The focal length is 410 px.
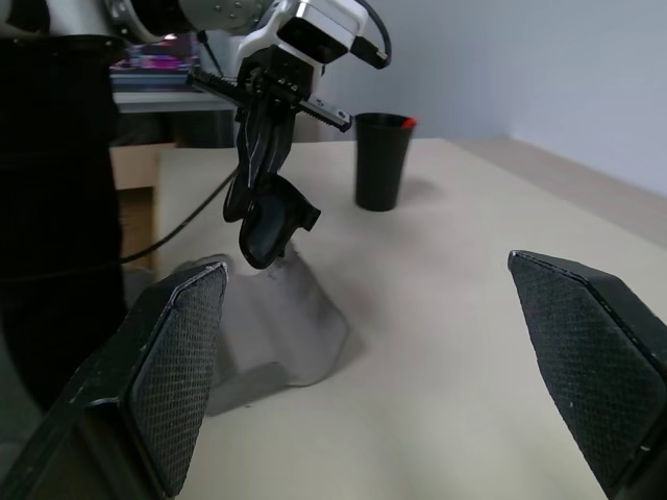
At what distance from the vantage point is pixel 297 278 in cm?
39.3

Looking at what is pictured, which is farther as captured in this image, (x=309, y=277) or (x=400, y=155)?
(x=400, y=155)

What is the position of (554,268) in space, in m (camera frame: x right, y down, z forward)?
(0.044, 0.004, 0.080)

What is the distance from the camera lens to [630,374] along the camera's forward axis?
6.2 cm

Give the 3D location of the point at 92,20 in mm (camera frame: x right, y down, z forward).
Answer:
(-184, -176, 314)

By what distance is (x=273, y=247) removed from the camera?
290mm

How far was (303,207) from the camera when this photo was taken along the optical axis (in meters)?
0.29

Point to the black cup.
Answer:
(380, 163)

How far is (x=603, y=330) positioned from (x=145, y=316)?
3.00 inches

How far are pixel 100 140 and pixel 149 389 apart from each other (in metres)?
0.60

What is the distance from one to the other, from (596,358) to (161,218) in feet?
1.77

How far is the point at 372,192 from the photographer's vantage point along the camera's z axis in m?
0.53

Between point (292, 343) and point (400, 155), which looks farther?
point (400, 155)

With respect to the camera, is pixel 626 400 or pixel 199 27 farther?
pixel 199 27

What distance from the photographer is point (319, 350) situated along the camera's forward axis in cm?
31.6

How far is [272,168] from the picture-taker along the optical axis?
285 mm

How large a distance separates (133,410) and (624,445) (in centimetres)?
7.4

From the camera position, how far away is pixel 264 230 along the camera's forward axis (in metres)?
0.29
